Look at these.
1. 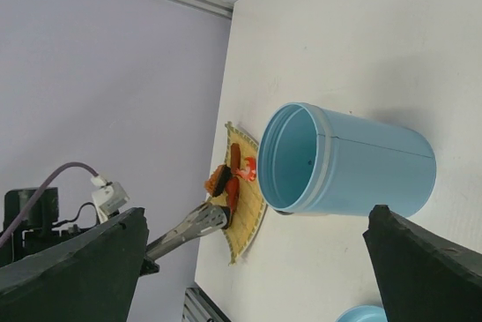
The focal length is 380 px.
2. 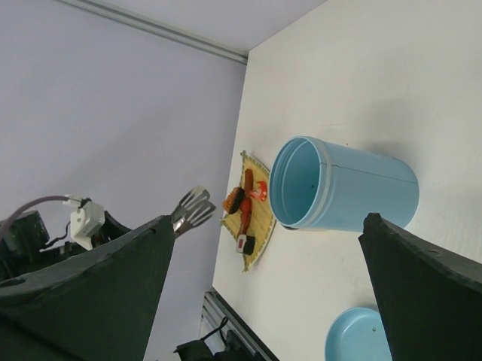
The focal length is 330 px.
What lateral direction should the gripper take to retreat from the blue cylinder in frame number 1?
left
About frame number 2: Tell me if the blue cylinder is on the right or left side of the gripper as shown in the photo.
right
